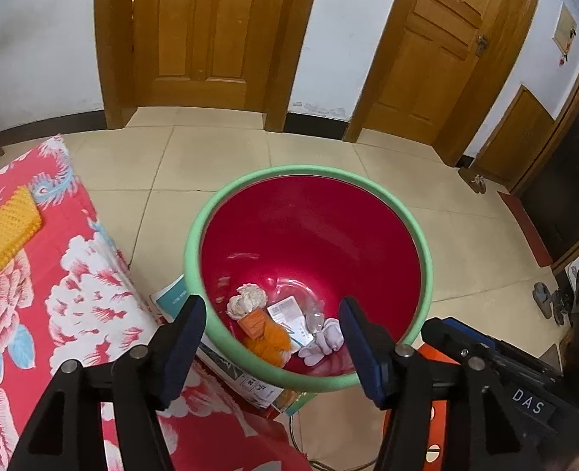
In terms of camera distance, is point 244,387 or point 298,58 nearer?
point 244,387

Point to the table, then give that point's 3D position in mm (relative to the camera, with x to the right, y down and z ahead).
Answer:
(80,291), at (-157, 43, 146)

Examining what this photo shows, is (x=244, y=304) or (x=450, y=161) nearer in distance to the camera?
(x=244, y=304)

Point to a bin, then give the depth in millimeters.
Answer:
[193, 241], 210 millimeters

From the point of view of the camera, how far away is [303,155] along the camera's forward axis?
48.23 inches

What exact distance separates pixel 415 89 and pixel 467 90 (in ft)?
1.447

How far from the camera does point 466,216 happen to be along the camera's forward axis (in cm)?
128.9

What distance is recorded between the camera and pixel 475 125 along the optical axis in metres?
1.310

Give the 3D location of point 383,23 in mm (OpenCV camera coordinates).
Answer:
(447, -965, 834)

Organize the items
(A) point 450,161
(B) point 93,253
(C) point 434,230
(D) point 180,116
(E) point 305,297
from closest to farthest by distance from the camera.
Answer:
(B) point 93,253
(E) point 305,297
(C) point 434,230
(D) point 180,116
(A) point 450,161

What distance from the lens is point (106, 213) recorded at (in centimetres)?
79.9

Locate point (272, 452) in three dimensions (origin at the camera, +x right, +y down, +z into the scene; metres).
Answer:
(-0.008, 0.139, 0.124)

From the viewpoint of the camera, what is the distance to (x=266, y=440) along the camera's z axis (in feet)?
0.445

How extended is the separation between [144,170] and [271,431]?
1.069 m

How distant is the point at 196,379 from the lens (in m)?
0.141

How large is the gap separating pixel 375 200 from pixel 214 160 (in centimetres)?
93.4

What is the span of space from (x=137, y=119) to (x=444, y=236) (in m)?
1.730

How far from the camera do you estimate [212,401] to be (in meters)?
0.135

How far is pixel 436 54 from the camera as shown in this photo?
1110 mm
